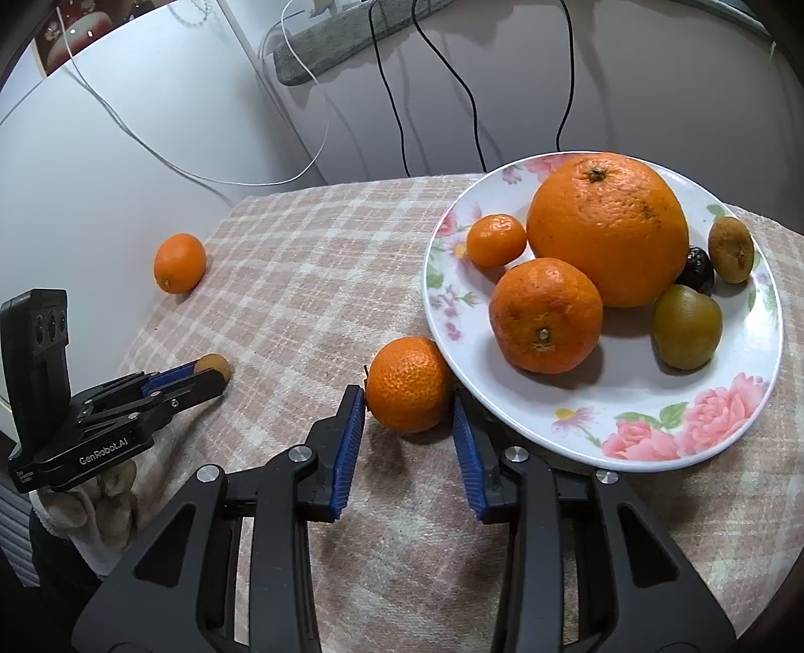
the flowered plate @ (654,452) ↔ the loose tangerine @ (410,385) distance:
83mm
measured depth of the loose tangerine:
103mm
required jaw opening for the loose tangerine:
32mm
